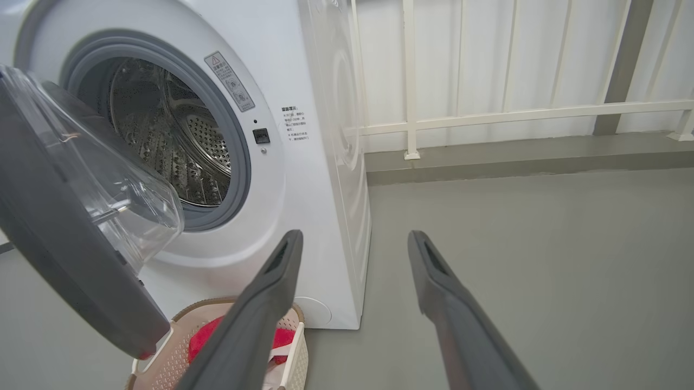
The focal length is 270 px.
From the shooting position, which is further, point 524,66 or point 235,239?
point 524,66

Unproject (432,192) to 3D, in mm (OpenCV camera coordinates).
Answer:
(390, -114, 1187)

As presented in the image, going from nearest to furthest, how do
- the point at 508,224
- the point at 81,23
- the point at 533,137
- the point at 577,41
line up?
the point at 81,23
the point at 508,224
the point at 577,41
the point at 533,137

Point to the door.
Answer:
(65, 255)

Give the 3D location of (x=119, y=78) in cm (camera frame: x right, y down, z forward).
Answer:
(-42.2, -26.2, 47.9)

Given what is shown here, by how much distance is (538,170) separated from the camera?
1.160 meters

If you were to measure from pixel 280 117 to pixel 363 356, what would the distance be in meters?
0.520

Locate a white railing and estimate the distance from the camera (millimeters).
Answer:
[515, 113], 1191 millimeters

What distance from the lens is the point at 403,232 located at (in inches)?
38.13

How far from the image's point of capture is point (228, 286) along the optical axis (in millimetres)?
594

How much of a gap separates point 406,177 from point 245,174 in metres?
0.961

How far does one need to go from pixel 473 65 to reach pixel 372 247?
3.192 ft

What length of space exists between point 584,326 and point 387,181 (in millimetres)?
916

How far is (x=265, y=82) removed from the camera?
35.6 cm

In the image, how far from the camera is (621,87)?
107.4cm

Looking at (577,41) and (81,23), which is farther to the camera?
(577,41)

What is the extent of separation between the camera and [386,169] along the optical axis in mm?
1285

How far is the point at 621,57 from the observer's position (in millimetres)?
1014

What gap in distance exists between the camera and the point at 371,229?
3.309 feet
